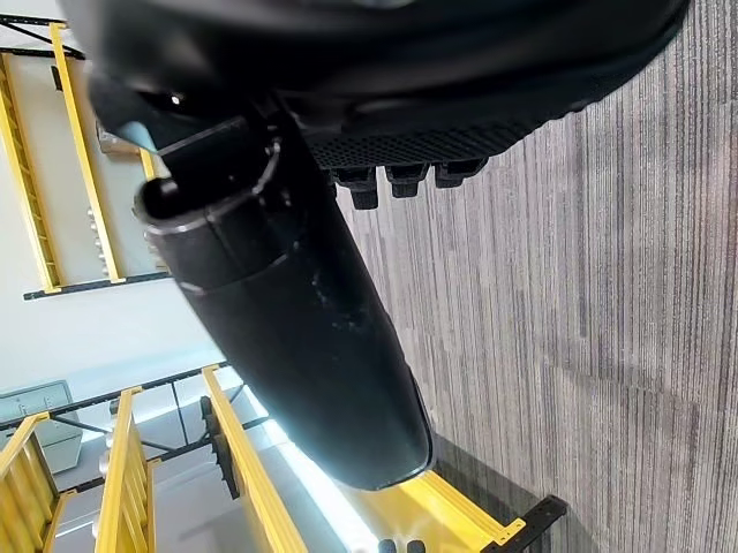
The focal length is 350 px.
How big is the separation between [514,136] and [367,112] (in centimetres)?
3.3

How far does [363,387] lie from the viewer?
68mm

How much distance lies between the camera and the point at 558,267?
2.204 ft

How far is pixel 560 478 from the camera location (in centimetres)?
75.1

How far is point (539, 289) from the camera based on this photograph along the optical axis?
71.6cm

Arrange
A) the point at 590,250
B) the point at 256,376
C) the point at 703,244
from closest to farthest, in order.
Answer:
1. the point at 256,376
2. the point at 703,244
3. the point at 590,250

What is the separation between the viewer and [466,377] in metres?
0.943

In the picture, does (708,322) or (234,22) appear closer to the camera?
(234,22)

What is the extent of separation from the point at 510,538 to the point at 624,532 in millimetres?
213

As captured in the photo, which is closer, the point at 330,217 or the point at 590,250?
the point at 330,217

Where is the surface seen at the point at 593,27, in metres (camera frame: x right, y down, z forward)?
(0.029, -0.033, 0.045)

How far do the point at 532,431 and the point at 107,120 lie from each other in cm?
92.4

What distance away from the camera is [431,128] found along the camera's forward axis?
6.2cm

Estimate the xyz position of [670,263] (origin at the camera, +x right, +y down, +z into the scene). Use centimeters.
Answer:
(45.7, -3.0, 52.3)

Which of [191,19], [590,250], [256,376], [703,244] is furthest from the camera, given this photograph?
[590,250]

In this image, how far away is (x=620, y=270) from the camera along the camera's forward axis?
1.912ft

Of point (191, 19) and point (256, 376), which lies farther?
point (256, 376)

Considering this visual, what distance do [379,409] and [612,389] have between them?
0.729 metres

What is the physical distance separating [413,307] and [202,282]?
41.45 inches

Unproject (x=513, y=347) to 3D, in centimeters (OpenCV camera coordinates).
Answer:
(33.5, 14.6, 79.6)

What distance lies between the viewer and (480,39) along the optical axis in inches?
1.77

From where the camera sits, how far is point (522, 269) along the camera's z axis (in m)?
0.738

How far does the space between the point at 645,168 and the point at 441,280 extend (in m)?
0.511
